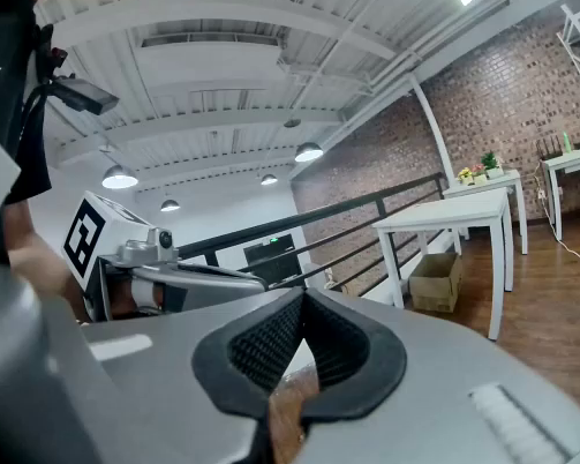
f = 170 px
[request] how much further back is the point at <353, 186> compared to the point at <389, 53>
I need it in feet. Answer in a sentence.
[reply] My estimate is 7.9 ft.
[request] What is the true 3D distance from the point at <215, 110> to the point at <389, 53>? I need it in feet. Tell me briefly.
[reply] approx 9.0 ft
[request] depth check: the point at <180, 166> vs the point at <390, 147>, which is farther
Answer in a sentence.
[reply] The point at <180, 166> is more distant.
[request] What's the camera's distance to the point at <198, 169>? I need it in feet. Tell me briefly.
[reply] Estimated at 13.1 ft.
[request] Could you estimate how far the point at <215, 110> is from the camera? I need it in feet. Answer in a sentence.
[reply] Its depth is about 7.7 ft.
